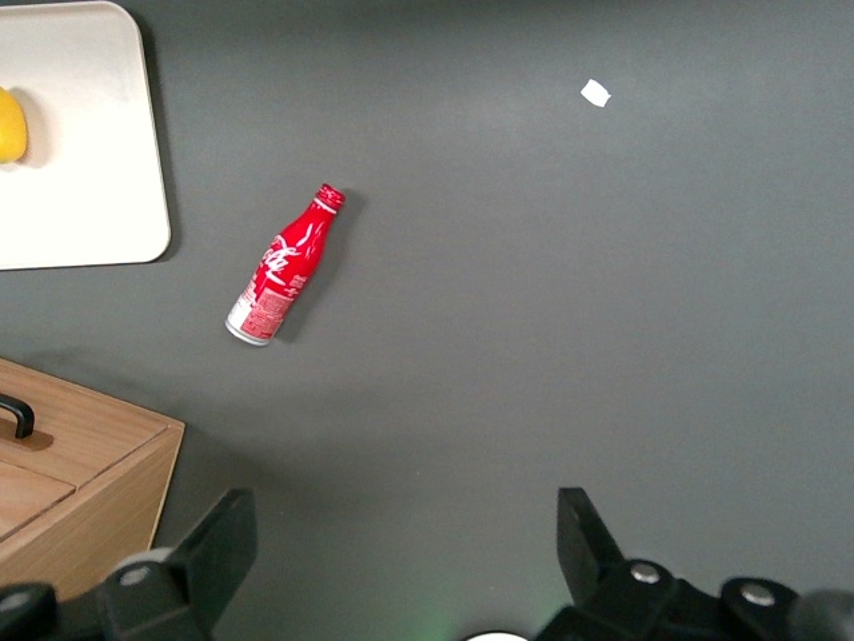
**Question:** Say the depth of the bottle at pixel (288, 263).
1) 39 inches
2) 21 inches
3) 73 inches
**Answer:** 2

**Question:** length the bottle at pixel (288, 263) please
1) 4 inches
2) 13 inches
3) 23 inches
4) 7 inches
**Answer:** 4

**Question:** Can I get the width of the bottle at pixel (288, 263)?
1) 3 inches
2) 2 inches
3) 1 inch
4) 4 inches
**Answer:** 2

